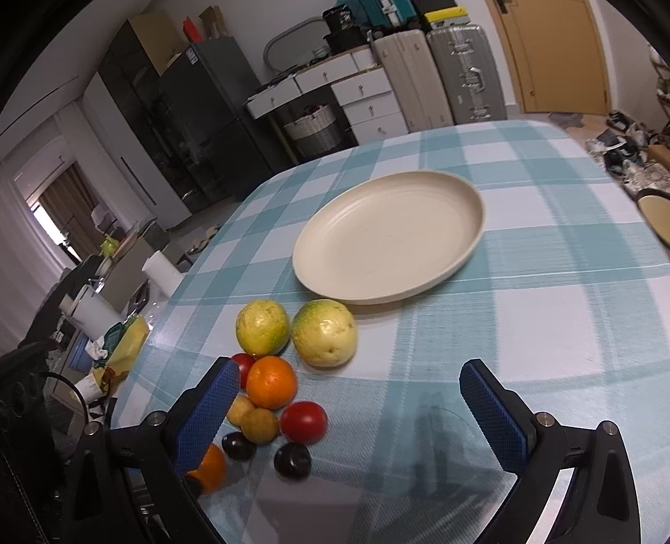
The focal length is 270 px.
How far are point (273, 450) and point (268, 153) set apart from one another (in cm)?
209.5

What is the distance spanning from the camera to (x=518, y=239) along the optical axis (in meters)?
0.197

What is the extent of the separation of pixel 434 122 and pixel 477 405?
170.8 cm

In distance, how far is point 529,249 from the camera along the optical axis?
0.609 ft

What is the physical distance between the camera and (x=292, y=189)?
51.2cm

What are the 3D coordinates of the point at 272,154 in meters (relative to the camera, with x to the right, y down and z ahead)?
(-0.499, -0.922, 1.936)

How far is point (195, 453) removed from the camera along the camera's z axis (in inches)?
2.53

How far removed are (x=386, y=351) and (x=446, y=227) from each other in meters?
0.136

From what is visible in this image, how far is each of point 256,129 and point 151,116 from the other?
1254mm

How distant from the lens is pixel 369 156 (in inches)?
18.61

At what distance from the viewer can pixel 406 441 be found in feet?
0.438

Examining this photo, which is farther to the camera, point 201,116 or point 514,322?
point 201,116

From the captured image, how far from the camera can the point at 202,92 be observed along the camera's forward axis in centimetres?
151.5

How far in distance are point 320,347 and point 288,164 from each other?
7.082 ft

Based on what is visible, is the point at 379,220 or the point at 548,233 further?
the point at 379,220

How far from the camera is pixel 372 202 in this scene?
0.322m

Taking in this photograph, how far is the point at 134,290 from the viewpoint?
992mm

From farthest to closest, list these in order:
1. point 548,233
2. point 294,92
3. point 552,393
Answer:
point 294,92 > point 548,233 > point 552,393

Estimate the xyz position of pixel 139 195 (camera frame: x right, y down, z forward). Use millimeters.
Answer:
(-2441, -991, 2601)

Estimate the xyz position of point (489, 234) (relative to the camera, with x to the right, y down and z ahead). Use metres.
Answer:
(0.141, -0.036, 0.216)

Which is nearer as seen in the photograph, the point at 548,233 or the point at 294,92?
the point at 548,233

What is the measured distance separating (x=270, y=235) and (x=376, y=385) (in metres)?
0.298

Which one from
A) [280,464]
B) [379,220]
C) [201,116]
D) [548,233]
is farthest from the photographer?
[201,116]
